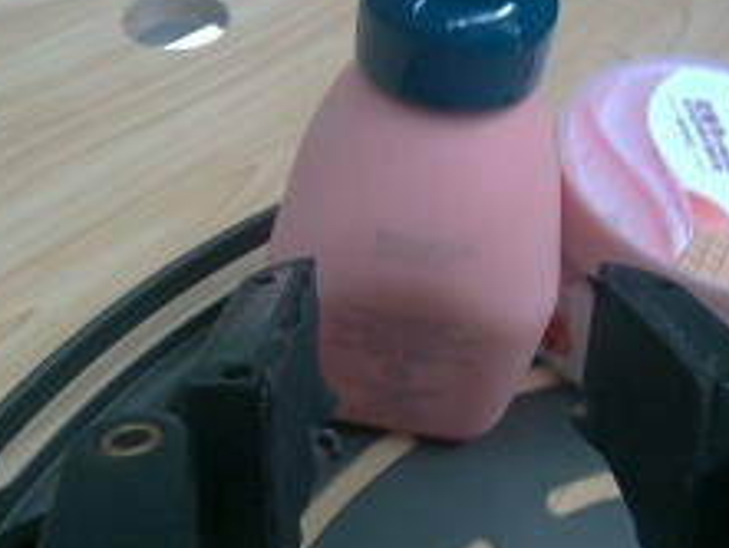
Question: i need the depth for the dark metal rack at pixel column 103, row 374
[A] 543 mm
[B] 858 mm
[C] 344 mm
[D] 218 mm
Answer: [D] 218 mm

Question: Find the real distance, not the image one, between the dark metal rack at pixel column 103, row 374 and the dark blue pump cap at pixel column 456, row 14.
[A] 275 mm
[B] 151 mm
[C] 83 mm
Answer: [B] 151 mm

Question: How far is it from the spot at column 229, row 133 over to the spot at column 694, row 90?
[A] 40 mm
[B] 108 mm
[C] 66 mm
[D] 178 mm
Answer: [D] 178 mm

Question: How far from the camera would you say the dark blue pump cap at pixel column 456, row 14 is?
[A] 76 mm
[B] 127 mm
Answer: [B] 127 mm

